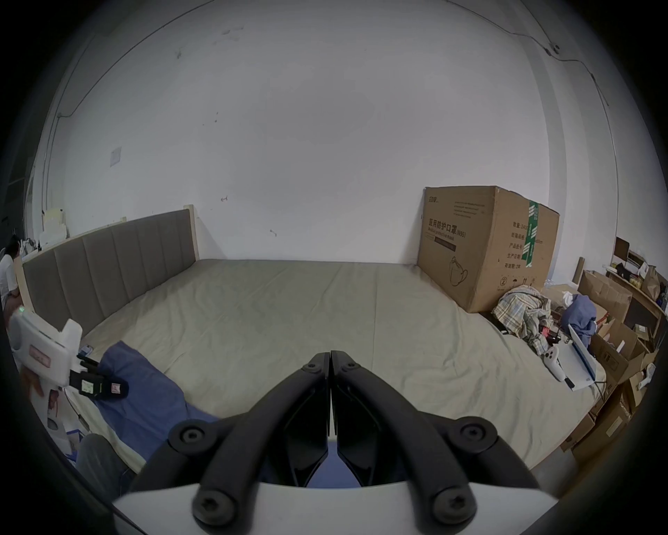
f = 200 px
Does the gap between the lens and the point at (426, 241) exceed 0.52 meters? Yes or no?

Yes

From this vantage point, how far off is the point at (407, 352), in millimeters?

~485 millimeters

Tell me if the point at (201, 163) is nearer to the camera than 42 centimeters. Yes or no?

No

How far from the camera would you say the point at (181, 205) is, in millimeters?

~1088 millimeters

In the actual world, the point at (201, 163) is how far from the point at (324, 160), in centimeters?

~82.7 centimeters

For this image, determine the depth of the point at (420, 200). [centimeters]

~110.9 centimeters

